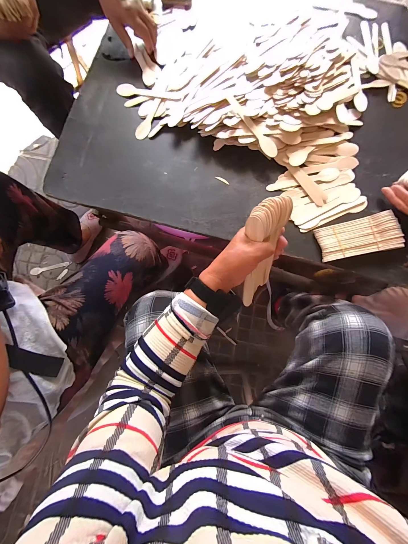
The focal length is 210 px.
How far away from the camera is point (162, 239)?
730mm

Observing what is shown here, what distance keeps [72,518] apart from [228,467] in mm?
116

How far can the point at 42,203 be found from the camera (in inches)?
22.94

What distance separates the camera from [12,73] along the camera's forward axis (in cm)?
49.7

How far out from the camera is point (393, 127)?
47.7 cm

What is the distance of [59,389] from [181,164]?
50.0cm

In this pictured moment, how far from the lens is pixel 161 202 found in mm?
453

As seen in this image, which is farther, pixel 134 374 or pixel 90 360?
pixel 90 360

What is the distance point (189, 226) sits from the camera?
17.52 inches

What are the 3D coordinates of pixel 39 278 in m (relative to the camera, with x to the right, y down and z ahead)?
(-0.668, 0.028, 0.865)

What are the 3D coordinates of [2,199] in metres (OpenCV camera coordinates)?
(-0.446, -0.161, 0.472)

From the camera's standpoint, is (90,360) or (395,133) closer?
(90,360)

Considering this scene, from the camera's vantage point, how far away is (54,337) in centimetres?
37.4

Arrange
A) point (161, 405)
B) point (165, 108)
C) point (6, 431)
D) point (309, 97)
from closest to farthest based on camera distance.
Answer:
point (161, 405)
point (6, 431)
point (309, 97)
point (165, 108)

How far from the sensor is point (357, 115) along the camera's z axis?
475mm

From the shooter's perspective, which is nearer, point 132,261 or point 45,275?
point 132,261

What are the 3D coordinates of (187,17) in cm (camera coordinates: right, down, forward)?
(-4.1, -61.7, 51.6)

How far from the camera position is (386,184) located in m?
0.455

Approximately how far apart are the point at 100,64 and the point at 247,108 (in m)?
0.380

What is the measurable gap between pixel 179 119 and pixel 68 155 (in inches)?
10.13

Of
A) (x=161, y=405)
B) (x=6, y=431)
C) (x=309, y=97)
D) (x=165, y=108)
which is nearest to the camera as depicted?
(x=161, y=405)

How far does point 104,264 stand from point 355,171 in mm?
558

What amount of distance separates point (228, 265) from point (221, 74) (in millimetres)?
455
